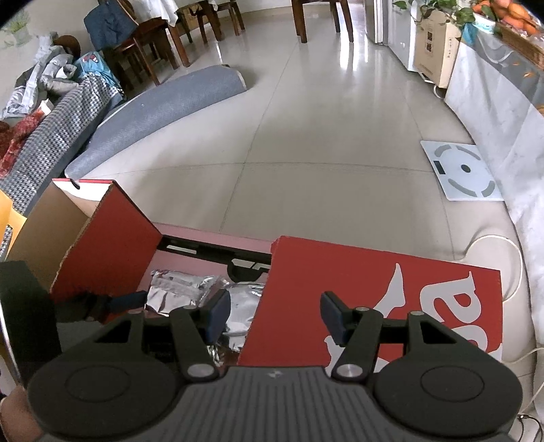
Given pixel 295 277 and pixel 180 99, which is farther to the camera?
pixel 180 99

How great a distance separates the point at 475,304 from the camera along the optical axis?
0.171m

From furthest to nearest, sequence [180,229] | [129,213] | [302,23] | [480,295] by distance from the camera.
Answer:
[302,23] > [180,229] > [129,213] > [480,295]

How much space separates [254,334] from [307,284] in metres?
0.064

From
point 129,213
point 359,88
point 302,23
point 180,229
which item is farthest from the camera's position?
point 302,23

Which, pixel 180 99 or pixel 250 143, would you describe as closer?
pixel 250 143

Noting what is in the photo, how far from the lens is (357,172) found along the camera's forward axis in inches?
27.32

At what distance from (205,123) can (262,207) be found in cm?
56.7

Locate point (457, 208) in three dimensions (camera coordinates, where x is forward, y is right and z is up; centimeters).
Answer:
(56.4, 50.7, 7.4)

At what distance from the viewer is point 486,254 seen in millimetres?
481

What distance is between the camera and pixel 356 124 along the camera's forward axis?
816mm

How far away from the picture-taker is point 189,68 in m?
1.559

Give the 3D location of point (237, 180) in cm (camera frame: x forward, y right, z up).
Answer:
(75.7, -11.3, 16.9)

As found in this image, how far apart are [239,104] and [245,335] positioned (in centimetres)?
106.4

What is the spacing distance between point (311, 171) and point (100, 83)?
1.470m

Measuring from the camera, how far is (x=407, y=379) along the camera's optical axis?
0.049 metres

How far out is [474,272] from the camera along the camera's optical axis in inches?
7.37

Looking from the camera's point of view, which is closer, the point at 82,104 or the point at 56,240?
the point at 56,240

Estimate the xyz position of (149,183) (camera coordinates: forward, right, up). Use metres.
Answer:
(0.841, -0.461, 0.193)

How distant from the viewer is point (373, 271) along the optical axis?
0.214 metres

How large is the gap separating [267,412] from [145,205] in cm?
87.6

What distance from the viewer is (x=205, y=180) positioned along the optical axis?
78.6cm

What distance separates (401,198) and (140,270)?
2.064ft
